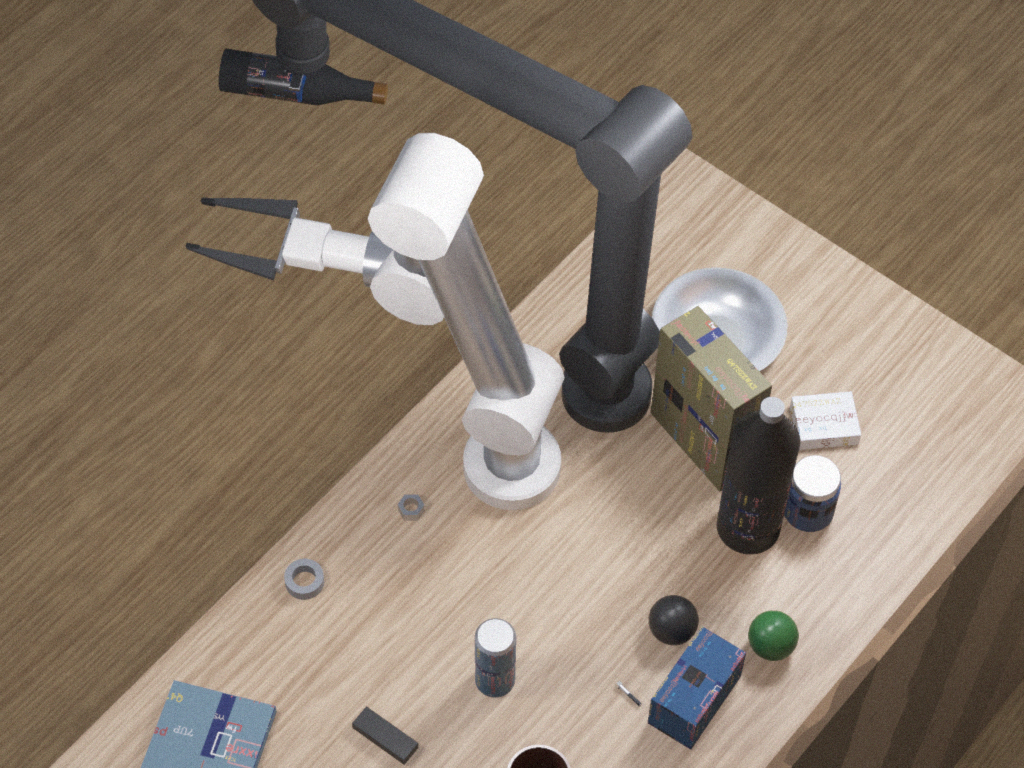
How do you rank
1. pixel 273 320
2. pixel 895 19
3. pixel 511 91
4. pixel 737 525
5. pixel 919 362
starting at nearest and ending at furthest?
pixel 511 91 < pixel 737 525 < pixel 919 362 < pixel 273 320 < pixel 895 19

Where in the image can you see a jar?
[813, 494]

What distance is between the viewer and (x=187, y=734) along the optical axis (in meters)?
2.937

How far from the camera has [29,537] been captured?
3.881 metres

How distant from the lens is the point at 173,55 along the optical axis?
14.613 ft

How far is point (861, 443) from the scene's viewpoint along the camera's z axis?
10.504 ft

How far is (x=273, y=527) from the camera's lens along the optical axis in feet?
12.783

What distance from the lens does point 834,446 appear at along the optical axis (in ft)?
10.488

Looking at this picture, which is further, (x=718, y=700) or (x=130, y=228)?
(x=130, y=228)

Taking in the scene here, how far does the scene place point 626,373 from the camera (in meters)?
3.099

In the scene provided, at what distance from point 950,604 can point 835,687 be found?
26.8cm

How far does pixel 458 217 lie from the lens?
8.812ft

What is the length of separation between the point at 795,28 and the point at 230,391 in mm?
1361

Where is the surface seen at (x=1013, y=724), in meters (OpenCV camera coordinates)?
(0.817, 0.555, 3.716)

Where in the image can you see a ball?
[673,620]

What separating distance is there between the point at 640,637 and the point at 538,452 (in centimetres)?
28.7

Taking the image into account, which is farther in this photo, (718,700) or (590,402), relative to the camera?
(590,402)

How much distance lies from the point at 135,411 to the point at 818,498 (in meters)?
1.452

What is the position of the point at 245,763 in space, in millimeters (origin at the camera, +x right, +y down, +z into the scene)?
(-341, 485, 2916)
